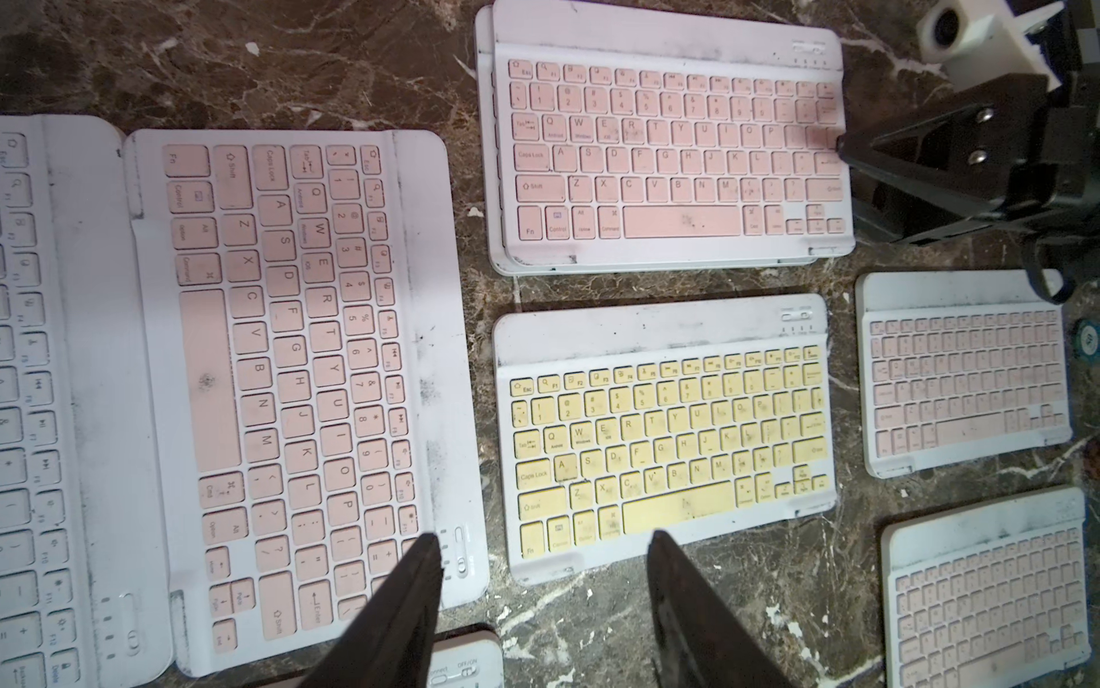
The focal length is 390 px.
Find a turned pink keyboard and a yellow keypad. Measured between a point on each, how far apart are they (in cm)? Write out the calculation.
Turned pink keyboard: at (632, 144), depth ≈ 24.0 cm
Yellow keypad: at (670, 440), depth ≈ 25.7 cm
Offset in the image plane ≈ 17.9 cm
Depth offset = 25.7 − 24.0 = 1.7 cm
Total distance = √(offset in the image plane² + depth offset²) = √(17.9² + 1.7²) = 18.0 cm
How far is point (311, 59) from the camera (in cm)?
20.6
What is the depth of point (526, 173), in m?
0.223
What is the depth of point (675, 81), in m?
0.250
